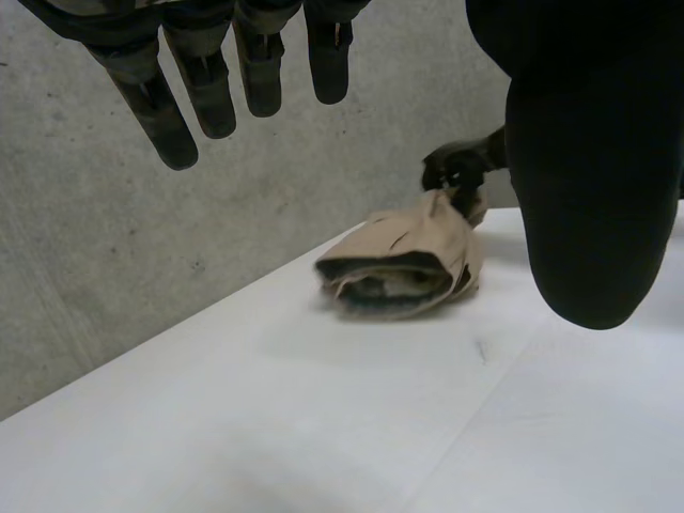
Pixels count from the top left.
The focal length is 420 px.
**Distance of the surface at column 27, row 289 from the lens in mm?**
About 563 millimeters.

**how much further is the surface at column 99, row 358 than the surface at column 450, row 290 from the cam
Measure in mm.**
About 154 millimeters.

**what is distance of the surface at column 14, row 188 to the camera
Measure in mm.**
About 550 millimeters.

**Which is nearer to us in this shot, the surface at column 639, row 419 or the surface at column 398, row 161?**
The surface at column 639, row 419.

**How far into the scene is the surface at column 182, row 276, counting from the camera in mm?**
About 709 millimeters.

